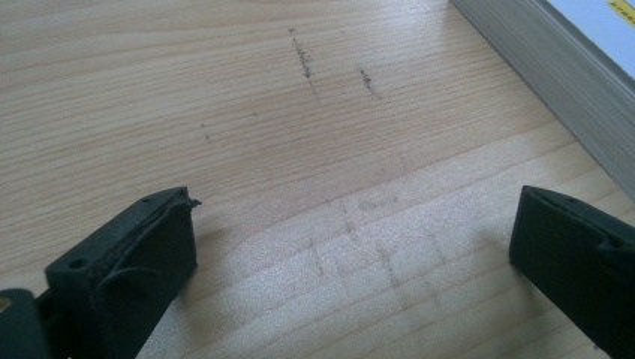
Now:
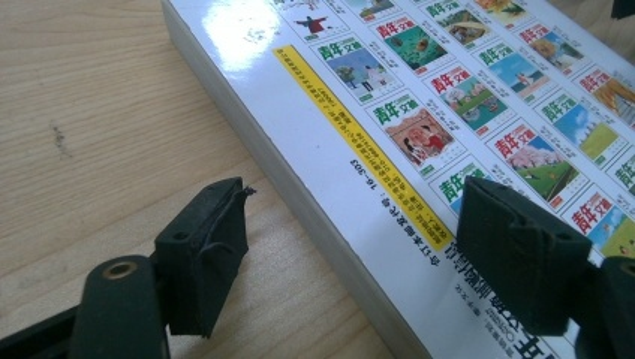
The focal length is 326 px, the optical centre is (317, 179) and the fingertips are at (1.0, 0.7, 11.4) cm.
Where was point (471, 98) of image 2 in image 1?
out of view
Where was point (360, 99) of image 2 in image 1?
out of view
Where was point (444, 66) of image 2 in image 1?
out of view
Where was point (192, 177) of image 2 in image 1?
[497, 132]
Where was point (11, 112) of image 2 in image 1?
[323, 55]
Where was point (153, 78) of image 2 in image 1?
[440, 34]
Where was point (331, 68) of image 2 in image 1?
out of view
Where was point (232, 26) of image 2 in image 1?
out of view
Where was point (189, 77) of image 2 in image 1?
[474, 35]
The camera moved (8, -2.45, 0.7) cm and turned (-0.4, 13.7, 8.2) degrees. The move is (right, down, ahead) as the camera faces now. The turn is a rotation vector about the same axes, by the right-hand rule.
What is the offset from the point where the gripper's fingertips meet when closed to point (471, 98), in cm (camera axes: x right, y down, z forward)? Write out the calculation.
Same point in image 1: out of view, so can't triangulate
Estimated depth ≈ 13.6 cm
Right of the camera = (x - centre x) * depth / focal length = (471 - 317) * 13.6 / 326 = 6.4 cm
Down from the camera = (y - centre y) * depth / focal length = (98 - 179) * 13.6 / 326 = -3.4 cm
From the fingertips = (right, down, depth) - fingertips = (6.4, -3.4, 13.6) - (1.0, 0.7, 11.4) = (5.4, -4.1, 2.2) cm
If I closed now, would that point be between the fingertips? no
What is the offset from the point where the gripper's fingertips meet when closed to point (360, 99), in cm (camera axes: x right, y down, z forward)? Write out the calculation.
Same point in image 1: out of view, so can't triangulate
Estimated depth ≈ 12.4 cm
Right of the camera = (x - centre x) * depth / focal length = (360 - 317) * 12.4 / 326 = 1.6 cm
Down from the camera = (y - centre y) * depth / focal length = (99 - 179) * 12.4 / 326 = -3.0 cm
From the fingertips = (right, down, depth) - fingertips = (1.6, -3.0, 12.4) - (1.0, 0.7, 11.4) = (0.6, -3.7, 1.0) cm
If I closed now, would that point be between the fingertips? no
